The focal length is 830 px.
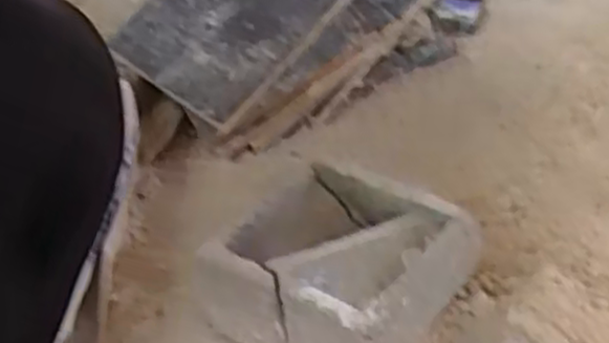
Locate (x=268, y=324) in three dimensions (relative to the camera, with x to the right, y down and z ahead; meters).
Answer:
(-0.033, 0.140, 0.748)

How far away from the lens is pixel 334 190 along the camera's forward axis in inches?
33.01

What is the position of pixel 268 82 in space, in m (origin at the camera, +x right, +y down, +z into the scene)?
(-0.041, -0.102, 0.950)

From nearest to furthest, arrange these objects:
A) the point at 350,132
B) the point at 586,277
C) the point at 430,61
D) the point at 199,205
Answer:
1. the point at 586,277
2. the point at 199,205
3. the point at 350,132
4. the point at 430,61

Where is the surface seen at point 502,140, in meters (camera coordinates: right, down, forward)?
(0.244, -0.038, 1.027)

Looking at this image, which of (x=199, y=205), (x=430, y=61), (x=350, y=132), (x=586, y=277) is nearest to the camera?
(x=586, y=277)

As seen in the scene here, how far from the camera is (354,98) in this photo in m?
1.125

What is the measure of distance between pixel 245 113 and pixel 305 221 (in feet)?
0.687

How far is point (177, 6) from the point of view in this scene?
1.068 metres

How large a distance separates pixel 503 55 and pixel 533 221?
0.357m

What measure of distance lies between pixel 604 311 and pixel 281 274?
30.5 cm

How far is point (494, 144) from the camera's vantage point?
3.364 feet

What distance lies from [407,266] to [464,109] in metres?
0.378

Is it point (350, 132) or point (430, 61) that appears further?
point (430, 61)

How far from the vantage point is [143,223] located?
939 mm

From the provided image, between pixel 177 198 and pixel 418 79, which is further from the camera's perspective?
pixel 418 79

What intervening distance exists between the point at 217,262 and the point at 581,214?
390mm

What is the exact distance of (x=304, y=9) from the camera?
98.2cm

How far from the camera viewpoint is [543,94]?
1.108m

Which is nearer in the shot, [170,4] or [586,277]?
[586,277]

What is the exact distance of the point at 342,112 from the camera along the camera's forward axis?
1068 mm

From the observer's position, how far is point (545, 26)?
1.282 meters

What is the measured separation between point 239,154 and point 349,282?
33.3 centimetres
